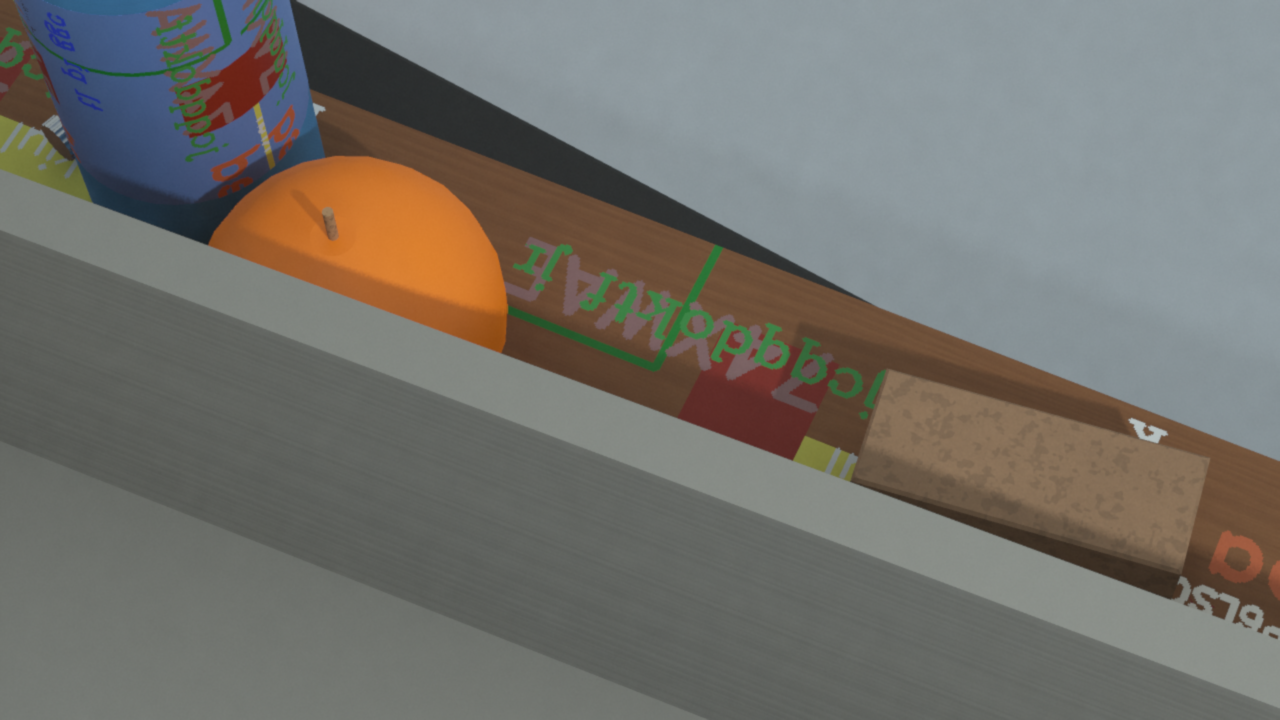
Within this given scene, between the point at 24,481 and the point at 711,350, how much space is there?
0.559ft

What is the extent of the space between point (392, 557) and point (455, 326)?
5.4 centimetres

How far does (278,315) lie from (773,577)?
110 millimetres

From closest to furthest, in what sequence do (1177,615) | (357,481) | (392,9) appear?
(1177,615) < (357,481) < (392,9)

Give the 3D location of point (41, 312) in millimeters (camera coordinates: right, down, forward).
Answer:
(-127, -10, 541)

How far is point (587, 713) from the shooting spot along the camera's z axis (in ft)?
1.919

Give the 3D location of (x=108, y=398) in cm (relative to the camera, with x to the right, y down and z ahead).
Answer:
(-11.8, 0.9, 56.8)

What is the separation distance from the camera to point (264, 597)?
1.970 ft

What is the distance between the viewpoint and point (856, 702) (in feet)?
1.766

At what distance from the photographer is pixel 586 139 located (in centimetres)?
171.4

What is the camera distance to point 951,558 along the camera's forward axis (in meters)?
0.474

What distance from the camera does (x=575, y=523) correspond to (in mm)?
519

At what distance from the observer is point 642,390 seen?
629mm

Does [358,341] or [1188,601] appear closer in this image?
[358,341]

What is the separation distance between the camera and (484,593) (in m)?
0.574

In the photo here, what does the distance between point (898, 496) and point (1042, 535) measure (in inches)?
1.29
